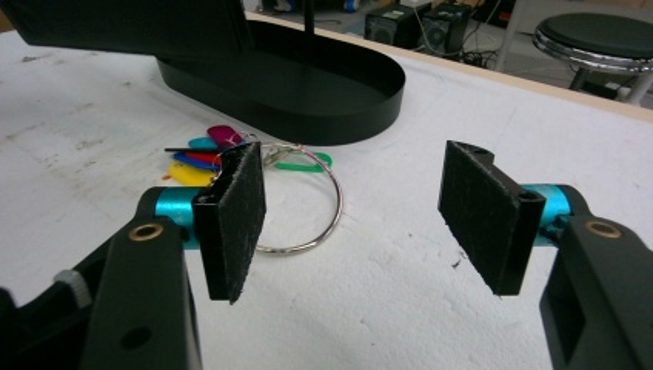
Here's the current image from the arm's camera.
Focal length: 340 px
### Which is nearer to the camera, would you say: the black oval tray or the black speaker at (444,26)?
the black oval tray

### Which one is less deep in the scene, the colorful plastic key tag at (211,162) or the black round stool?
the colorful plastic key tag

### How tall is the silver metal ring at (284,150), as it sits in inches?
0.7 inches

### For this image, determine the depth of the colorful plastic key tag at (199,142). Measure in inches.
10.9 inches

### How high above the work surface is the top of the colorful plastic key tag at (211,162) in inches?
0.6 inches

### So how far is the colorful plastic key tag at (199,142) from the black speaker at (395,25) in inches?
56.0 inches

